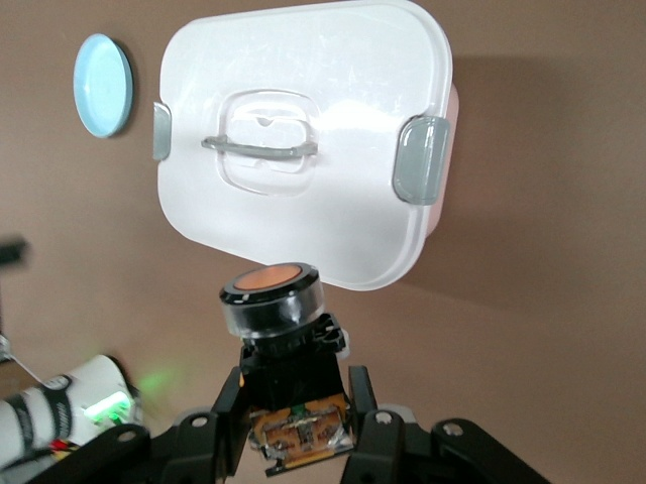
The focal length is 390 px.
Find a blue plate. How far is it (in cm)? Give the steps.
Position in the image: (102, 68)
Endpoints: (103, 35), (103, 137)
Span in pixels = 137 - 35 = 102 px
Real span ≈ 18.7 cm
Distance from the camera = focal length × real span / span in pixels = 390 × 18.7 / 102 = 71.5 cm
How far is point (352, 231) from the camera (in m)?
0.336
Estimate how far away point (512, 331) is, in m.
0.420
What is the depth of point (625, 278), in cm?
36.0
